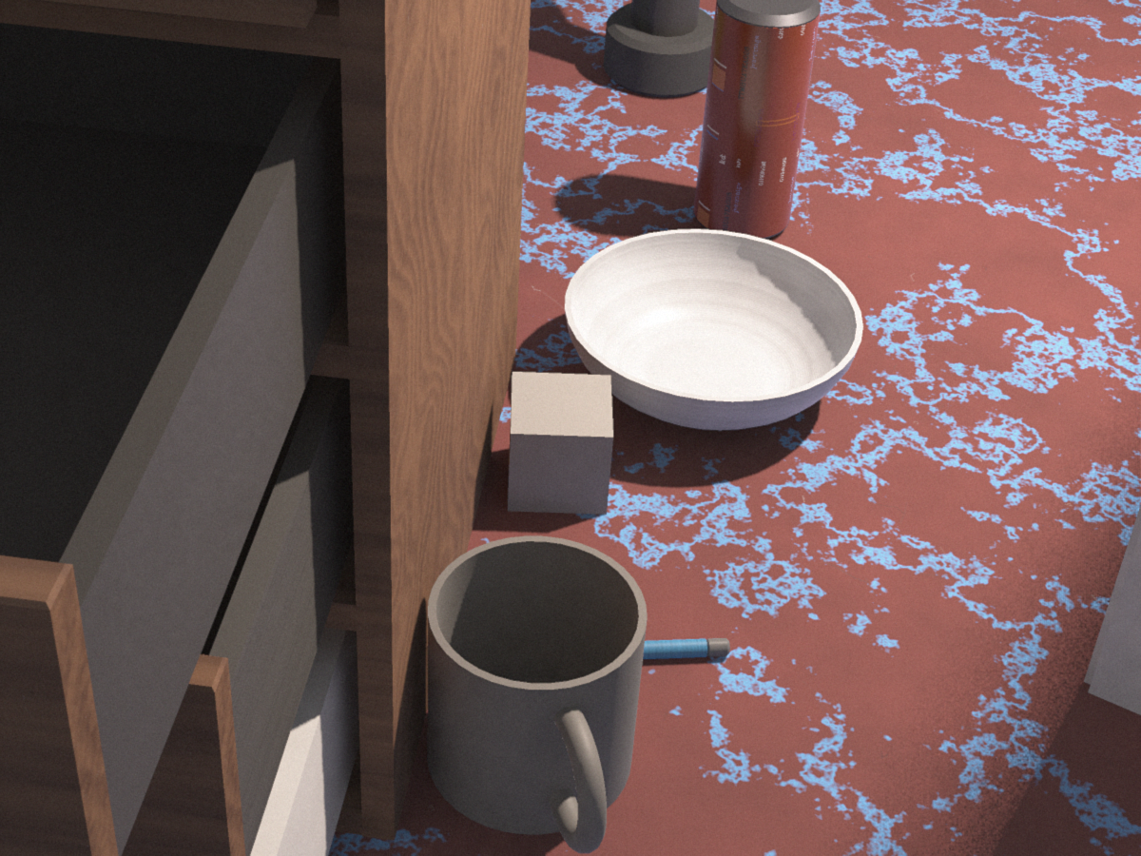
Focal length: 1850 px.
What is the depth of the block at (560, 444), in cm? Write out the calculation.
Real size ≈ 6.2 cm
Endpoints: (558, 511), (563, 374)
Size in the image = √((563 − 558)² + (511 − 374)²) = 137 px
Depth = focal length × real size / size in the image = 1850 × 6.2 / 137 = 83.7 cm
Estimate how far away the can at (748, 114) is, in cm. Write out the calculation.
Real size ≈ 5.1 cm
Endpoints: (705, 110), (803, 121)
Size in the image = √((803 − 705)² + (121 − 110)²) = 99 px
Depth = focal length × real size / size in the image = 1850 × 5.1 / 99 = 95.3 cm
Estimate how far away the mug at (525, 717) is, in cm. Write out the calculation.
Real size ≈ 10.9 cm
Endpoints: (513, 832), (545, 536)
Size in the image = √((545 − 513)² + (832 − 536)²) = 298 px
Depth = focal length × real size / size in the image = 1850 × 10.9 / 298 = 67.7 cm
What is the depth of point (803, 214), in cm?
103.2
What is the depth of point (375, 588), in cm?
60.0
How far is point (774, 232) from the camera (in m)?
1.00
